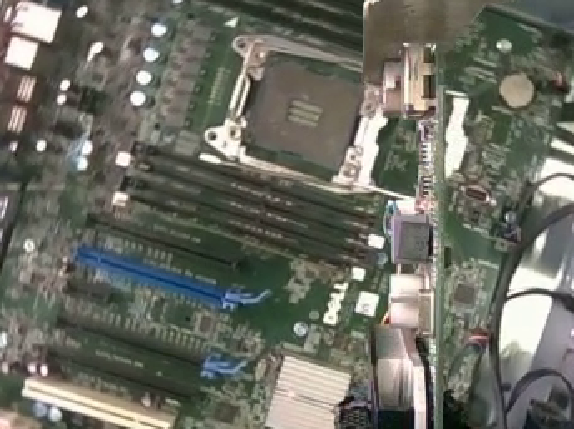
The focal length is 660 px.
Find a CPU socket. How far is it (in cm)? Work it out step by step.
Pixel: (303, 122)
Opposite edges: (233, 94), (378, 131)
Apparent size = sqrt((378 - 233)^2 + (131 - 94)^2) = 150 px
Physical size: about 8.6 cm
Depth = focal length * physical size / apparent size = 660 * 8.6 / 150 = 37.8 cm
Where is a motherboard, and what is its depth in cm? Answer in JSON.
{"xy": [197, 271], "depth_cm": 38.1}
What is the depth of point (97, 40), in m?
0.375
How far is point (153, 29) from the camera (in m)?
0.369
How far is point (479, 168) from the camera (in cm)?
38.5
